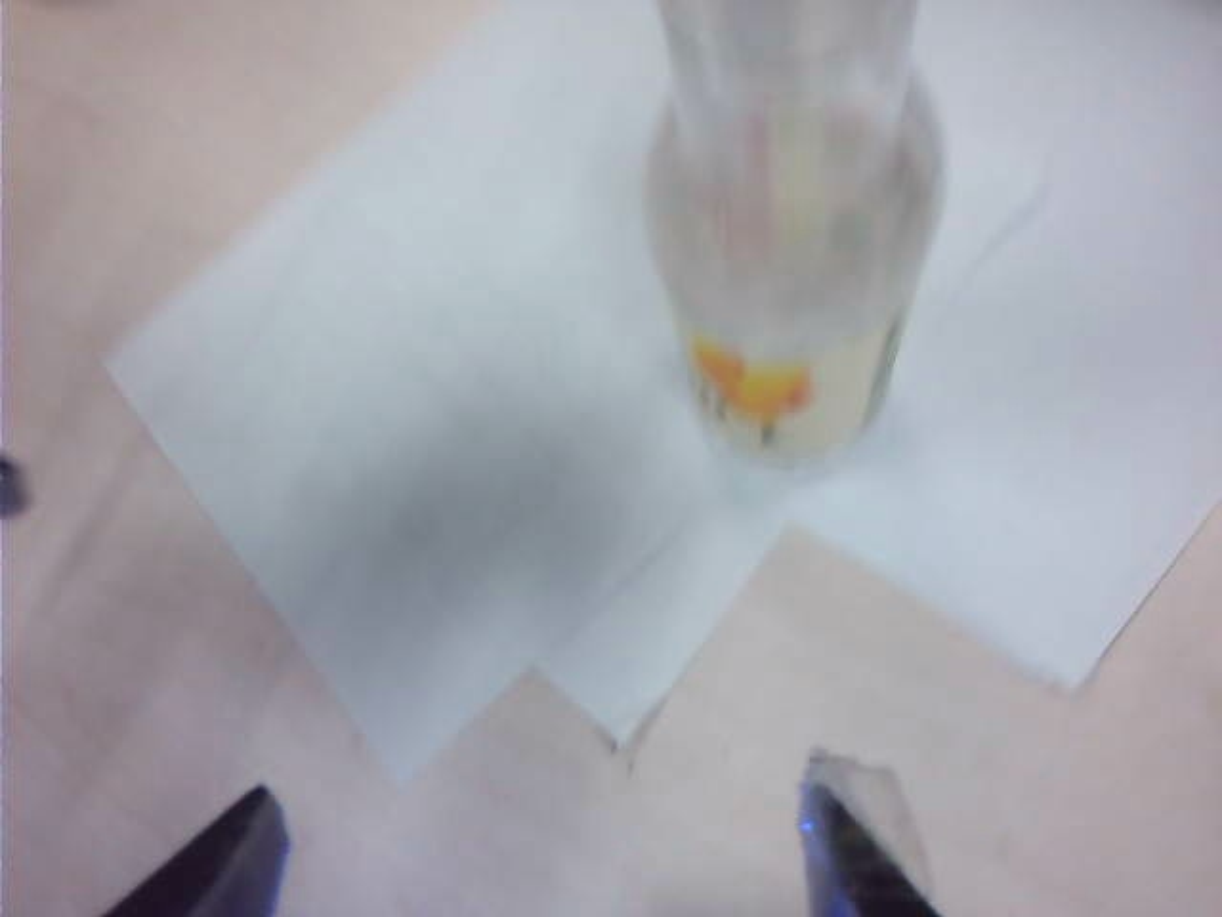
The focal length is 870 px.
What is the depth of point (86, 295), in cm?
36.6
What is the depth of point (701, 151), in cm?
16.3
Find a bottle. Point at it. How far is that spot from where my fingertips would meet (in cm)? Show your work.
Where the fingertips would meet: at (541, 794), depth ~ 9.6 cm
Bottle: at (795, 228), depth ~ 16.6 cm
Forward = object depth - fingertip depth = 16.6 - 9.6 = 7.0 cm
Right of the fingertips ~ 4.2 cm
Down from the fingertips ~ -8.0 cm
Distance = sqrt(forward**2 + right**2 + down**2) = sqrt(7.0**2 + 4.2**2 + (-8.0)**2) = 11.4 cm
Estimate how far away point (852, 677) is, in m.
0.28
